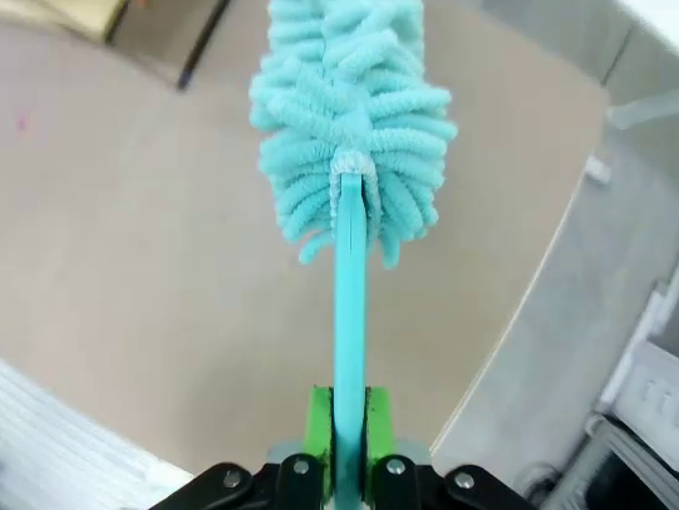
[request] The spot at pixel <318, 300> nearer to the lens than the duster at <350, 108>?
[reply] no
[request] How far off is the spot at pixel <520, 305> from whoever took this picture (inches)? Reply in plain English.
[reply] Approximately 16.2 inches.
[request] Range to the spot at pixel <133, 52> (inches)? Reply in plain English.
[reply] It's roughly 17.0 inches from the lens.
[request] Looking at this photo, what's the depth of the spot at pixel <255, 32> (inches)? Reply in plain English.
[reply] 16.3 inches.
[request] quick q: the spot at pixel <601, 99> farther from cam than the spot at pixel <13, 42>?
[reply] no
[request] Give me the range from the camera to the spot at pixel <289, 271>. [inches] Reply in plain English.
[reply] 17.1 inches from the camera.
